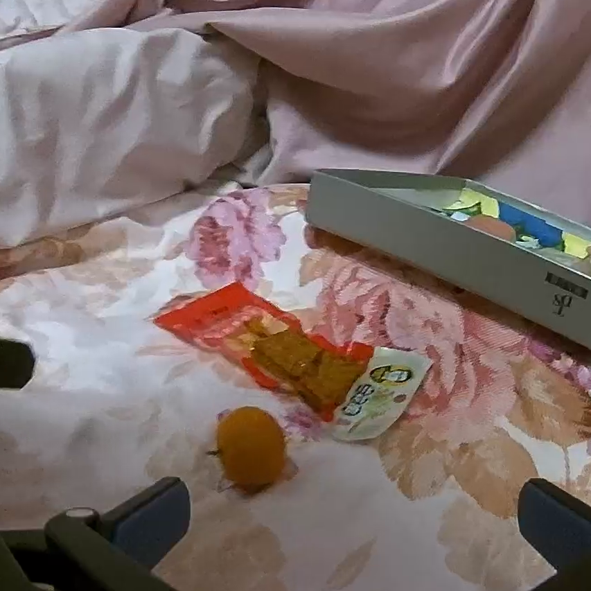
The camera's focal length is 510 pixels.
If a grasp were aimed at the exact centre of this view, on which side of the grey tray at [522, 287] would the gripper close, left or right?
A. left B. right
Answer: A
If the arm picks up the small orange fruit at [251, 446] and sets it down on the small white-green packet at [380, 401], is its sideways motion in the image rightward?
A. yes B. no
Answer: A
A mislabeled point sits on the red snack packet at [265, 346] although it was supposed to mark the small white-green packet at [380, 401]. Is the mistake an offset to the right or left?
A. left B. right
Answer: A
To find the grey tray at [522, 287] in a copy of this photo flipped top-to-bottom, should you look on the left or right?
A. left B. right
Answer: B
